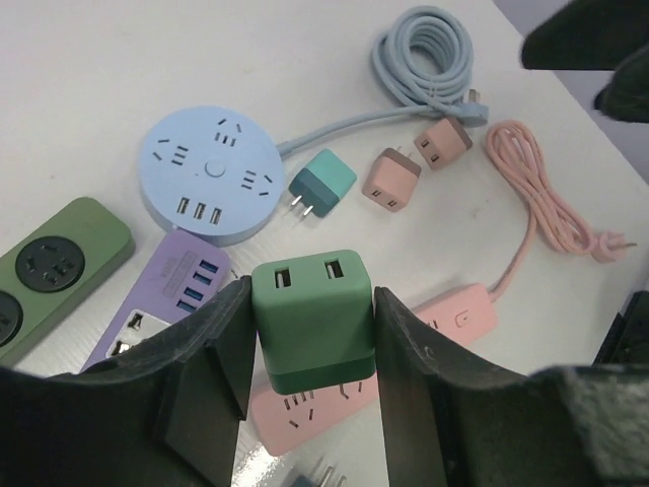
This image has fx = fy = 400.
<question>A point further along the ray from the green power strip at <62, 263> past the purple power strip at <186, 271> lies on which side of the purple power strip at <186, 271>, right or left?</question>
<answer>right</answer>
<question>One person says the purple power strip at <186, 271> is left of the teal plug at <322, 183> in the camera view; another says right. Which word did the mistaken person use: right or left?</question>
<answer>right</answer>
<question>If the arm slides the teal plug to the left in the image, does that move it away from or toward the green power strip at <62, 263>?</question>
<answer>toward</answer>
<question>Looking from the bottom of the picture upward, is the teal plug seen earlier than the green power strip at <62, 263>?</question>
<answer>no</answer>
